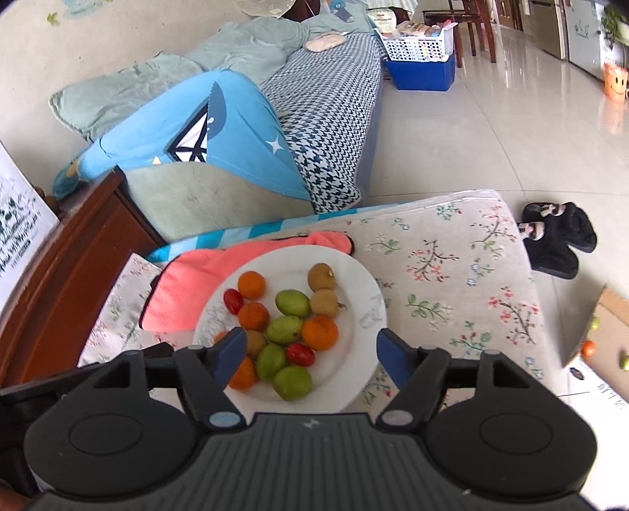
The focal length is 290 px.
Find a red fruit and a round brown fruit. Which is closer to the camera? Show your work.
Red fruit: at (298, 353), depth ≈ 24.5 cm
Round brown fruit: at (319, 275), depth ≈ 28.6 cm
Depths: 24.5 < 28.6
Closer: red fruit
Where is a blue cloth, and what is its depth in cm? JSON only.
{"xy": [215, 118], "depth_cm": 32.3}
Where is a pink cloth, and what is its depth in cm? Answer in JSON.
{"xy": [191, 279], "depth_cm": 36.3}
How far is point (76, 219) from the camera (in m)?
0.345
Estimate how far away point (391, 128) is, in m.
1.175
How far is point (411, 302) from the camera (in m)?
0.269
